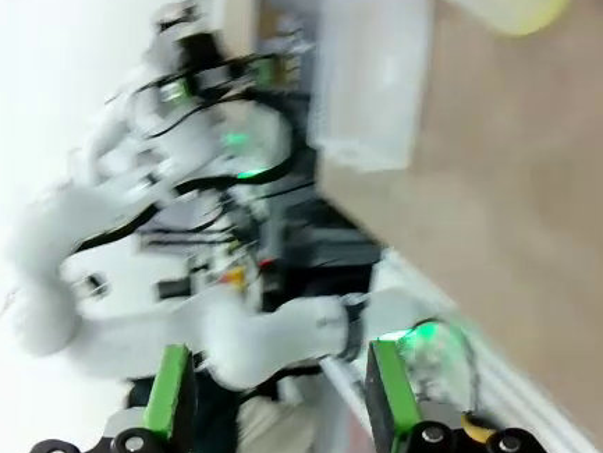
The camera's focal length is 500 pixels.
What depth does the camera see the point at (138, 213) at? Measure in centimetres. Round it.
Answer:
It's about 78 cm away.
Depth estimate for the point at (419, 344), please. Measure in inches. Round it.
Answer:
About 35 in from the camera.
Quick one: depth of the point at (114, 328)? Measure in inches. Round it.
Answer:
Approximately 32 in.
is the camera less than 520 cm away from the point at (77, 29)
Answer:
yes
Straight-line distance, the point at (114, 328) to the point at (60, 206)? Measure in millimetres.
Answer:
That's roughly 229 mm.
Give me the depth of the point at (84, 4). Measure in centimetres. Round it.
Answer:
Looks like 369 cm.
